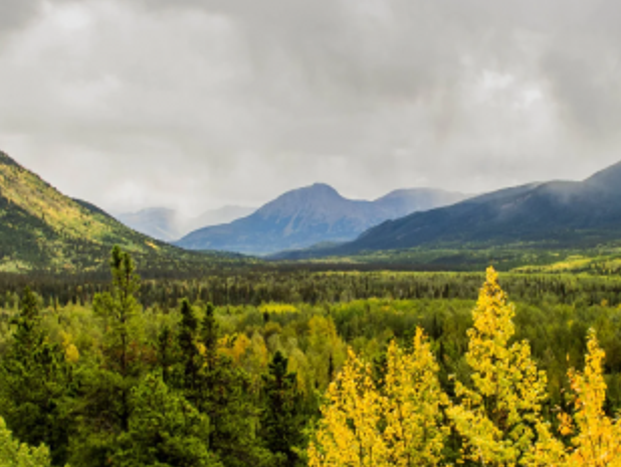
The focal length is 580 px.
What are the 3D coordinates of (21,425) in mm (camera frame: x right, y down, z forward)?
(-18084, 12211, 38586)

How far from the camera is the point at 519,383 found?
1942cm

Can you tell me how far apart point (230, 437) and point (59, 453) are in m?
12.2

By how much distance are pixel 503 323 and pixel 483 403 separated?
125 inches

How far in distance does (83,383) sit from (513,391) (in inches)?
1071

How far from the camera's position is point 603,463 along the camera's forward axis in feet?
41.8

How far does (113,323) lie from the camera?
38471 millimetres

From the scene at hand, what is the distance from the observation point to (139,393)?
28760 mm

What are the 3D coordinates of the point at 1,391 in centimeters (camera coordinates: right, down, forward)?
(-2082, 1082, 4164)

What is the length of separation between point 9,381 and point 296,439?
1939 centimetres

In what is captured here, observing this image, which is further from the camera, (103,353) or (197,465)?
(103,353)

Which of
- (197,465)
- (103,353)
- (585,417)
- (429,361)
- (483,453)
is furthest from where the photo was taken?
(103,353)

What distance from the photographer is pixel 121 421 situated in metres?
36.3

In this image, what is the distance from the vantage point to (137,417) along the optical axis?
27.2 meters

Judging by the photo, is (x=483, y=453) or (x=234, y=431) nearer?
(x=483, y=453)

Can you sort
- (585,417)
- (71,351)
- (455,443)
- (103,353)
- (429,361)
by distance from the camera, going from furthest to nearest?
1. (71,351)
2. (455,443)
3. (103,353)
4. (429,361)
5. (585,417)

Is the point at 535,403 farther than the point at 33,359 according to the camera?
No

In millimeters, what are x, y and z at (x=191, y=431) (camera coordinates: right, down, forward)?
(-5508, 9468, 28328)

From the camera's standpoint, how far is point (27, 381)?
1522 inches

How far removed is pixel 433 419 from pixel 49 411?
28114mm

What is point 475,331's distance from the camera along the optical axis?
67.8 feet

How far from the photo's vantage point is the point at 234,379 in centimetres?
3640

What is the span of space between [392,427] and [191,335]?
21877mm
